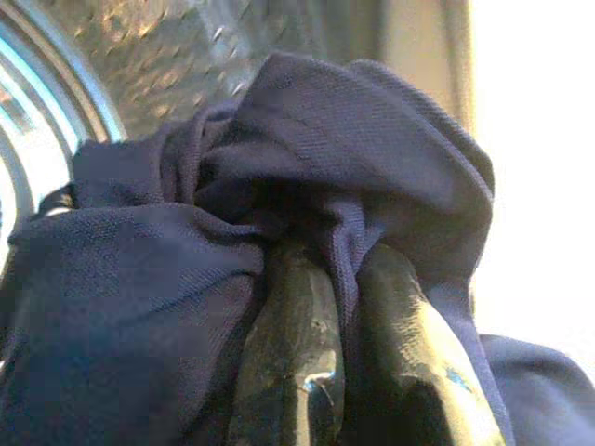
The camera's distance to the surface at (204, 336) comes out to 7.2 cm.
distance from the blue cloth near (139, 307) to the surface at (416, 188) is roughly 5.8 cm
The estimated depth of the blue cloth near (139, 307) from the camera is 6.8 cm.
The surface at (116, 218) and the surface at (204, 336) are 2.9 cm apart.
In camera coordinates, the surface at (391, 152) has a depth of 7.4 cm.
